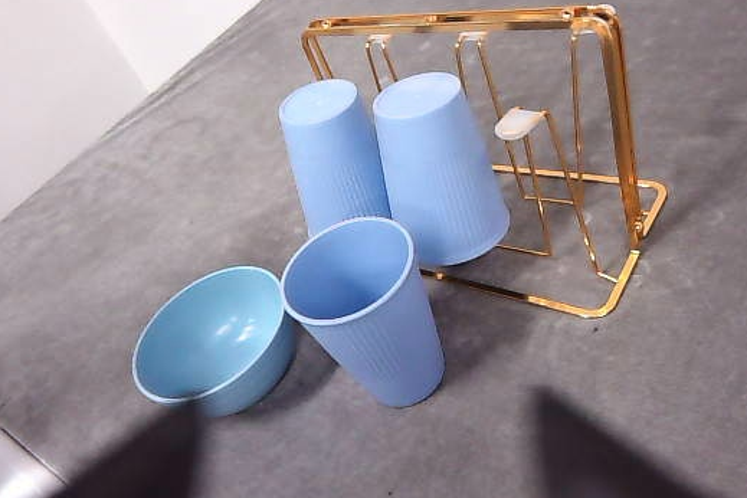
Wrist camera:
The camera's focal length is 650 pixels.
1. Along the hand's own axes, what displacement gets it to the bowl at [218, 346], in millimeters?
It's 116 mm to the left, 180 mm down and 345 mm forward.
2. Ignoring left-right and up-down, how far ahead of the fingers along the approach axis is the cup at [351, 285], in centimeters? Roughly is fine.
29 cm ahead.
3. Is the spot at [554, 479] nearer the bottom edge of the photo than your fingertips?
Yes.
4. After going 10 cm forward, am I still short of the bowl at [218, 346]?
Yes.
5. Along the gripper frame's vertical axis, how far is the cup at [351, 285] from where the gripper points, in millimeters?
The TCP, moving up or down in the end effector's frame to center on the cup at [351, 285], needs to go 101 mm down.
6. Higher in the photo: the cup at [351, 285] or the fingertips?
In the photo, the cup at [351, 285] appears higher than the fingertips.
